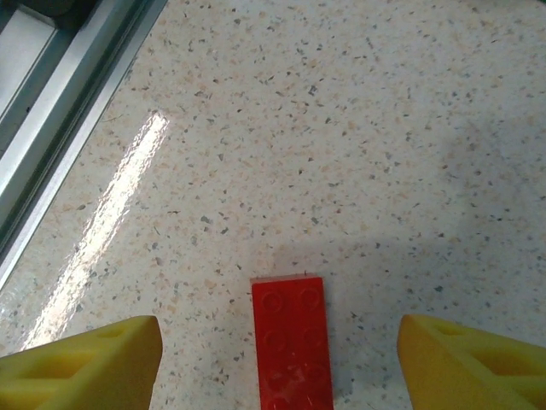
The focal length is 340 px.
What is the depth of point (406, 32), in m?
0.180
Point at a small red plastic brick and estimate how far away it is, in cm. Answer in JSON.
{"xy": [294, 376], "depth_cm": 14.2}
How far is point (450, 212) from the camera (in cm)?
17.5
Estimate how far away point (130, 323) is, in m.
0.084
